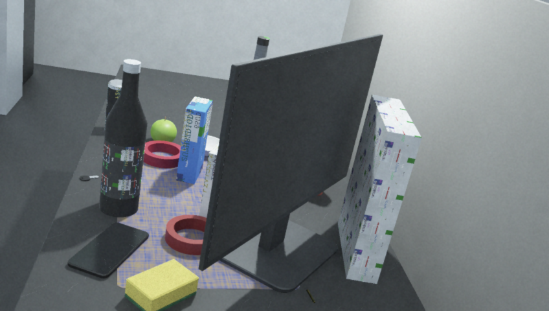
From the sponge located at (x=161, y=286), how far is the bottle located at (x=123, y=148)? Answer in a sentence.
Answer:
Measured in 3D, the distance from the sponge located at (x=161, y=286) to the bottle located at (x=123, y=148) is 292mm.
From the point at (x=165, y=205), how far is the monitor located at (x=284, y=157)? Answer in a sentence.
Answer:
Measured in 3D, the distance from the point at (x=165, y=205) to the monitor located at (x=284, y=157) is 347mm.
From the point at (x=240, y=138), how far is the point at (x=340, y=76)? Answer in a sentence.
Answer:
Measured in 3D, the distance from the point at (x=240, y=138) to the point at (x=340, y=76) is 311mm.
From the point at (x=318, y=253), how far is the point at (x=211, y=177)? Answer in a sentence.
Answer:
Measured in 3D, the distance from the point at (x=318, y=253) to the point at (x=211, y=177) is 254mm.
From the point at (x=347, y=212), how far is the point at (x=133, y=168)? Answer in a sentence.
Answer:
Measured in 3D, the distance from the point at (x=347, y=212) to the point at (x=133, y=168) is 434mm.
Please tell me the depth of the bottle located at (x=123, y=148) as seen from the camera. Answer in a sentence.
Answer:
The distance between the lens and the bottle located at (x=123, y=148) is 1079mm.
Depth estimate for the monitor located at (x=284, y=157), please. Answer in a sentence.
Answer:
The distance from the camera to the monitor located at (x=284, y=157) is 986mm.
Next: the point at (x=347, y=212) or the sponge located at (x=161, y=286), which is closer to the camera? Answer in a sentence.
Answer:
When the point at (x=347, y=212) and the sponge located at (x=161, y=286) are compared by distance to the camera, the closer is the sponge located at (x=161, y=286).
